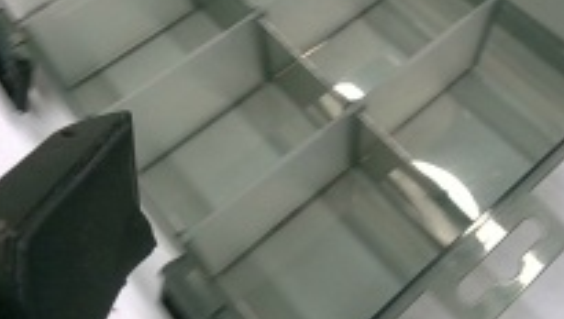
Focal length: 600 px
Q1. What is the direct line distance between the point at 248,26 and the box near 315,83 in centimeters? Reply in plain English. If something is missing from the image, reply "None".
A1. It's about 3.0 cm.

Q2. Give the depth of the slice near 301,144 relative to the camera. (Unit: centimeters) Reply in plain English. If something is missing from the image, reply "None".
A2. None

